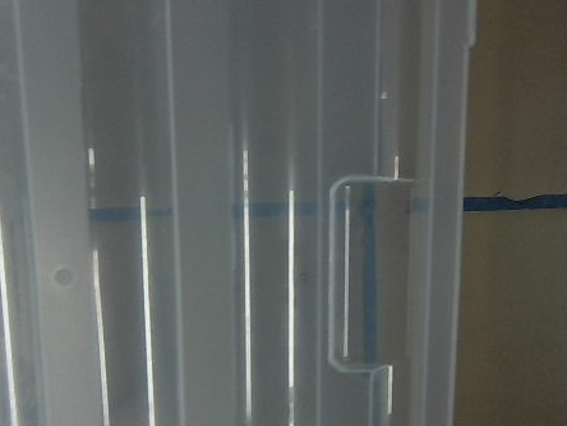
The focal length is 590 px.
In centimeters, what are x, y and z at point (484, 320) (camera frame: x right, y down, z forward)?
(15.3, 8.2, 43.5)

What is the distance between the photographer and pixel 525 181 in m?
0.420

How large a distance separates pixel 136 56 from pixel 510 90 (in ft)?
0.872

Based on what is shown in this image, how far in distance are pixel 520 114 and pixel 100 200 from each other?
310mm

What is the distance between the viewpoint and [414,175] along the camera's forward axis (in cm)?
42.5

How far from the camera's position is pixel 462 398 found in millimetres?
444

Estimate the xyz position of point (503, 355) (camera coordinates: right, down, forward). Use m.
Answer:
(0.169, 0.109, 0.437)

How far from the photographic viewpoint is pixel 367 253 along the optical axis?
1.427 feet

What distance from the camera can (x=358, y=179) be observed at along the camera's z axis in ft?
1.407

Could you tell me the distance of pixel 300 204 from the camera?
0.434 metres

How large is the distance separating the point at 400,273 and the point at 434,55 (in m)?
0.159

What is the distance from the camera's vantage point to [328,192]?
1.416 ft

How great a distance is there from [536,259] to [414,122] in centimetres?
13.8

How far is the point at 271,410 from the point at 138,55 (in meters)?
0.280

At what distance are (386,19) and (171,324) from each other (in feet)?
0.891

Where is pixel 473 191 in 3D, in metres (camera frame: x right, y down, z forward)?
(0.139, -0.016, 0.423)

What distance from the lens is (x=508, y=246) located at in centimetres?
42.6

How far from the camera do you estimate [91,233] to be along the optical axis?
448 mm
